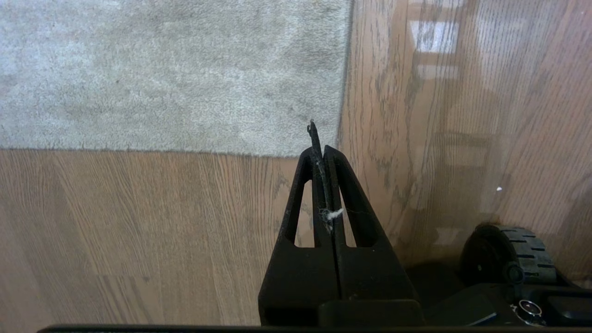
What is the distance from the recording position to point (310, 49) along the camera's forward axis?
1.359 feet

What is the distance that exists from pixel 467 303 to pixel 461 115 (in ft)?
0.887

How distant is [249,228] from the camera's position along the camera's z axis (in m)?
0.564

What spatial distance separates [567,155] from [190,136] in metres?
0.610

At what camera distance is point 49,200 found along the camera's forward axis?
0.567 metres

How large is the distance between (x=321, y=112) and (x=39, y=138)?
47.9 cm

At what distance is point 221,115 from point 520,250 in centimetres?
48.9

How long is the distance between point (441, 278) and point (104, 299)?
2.328 feet

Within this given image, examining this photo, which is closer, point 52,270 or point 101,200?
point 101,200

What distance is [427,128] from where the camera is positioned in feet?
1.545

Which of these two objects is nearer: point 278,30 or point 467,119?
point 278,30

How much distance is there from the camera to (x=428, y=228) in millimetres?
549

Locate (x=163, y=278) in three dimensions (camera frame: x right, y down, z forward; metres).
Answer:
(-0.278, 0.223, 0.627)

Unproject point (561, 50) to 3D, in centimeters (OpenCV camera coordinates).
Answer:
(37.3, -17.1, 41.6)

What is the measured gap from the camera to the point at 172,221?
1.854 feet

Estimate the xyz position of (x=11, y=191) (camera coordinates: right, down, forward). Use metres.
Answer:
(-0.540, 0.036, 0.564)

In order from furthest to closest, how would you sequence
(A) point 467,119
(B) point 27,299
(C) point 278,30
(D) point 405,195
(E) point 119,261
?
(B) point 27,299 > (E) point 119,261 > (D) point 405,195 > (A) point 467,119 > (C) point 278,30

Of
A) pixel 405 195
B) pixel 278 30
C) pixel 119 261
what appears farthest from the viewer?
pixel 119 261

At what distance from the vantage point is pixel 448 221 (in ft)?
1.774

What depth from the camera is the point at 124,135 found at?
0.487 metres

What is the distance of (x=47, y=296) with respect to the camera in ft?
2.218

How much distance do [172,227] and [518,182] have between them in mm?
626

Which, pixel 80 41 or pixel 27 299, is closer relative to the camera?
pixel 80 41
